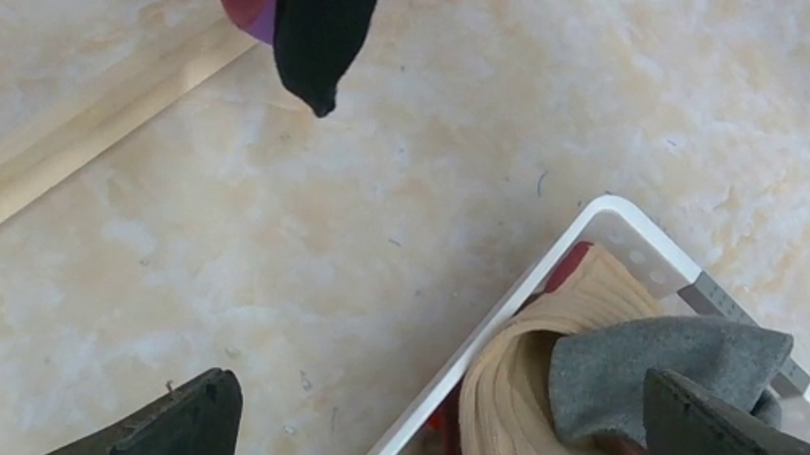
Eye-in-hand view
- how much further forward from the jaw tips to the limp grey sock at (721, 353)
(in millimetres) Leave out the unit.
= 66
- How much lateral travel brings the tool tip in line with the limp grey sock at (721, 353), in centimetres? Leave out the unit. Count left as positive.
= -10.2
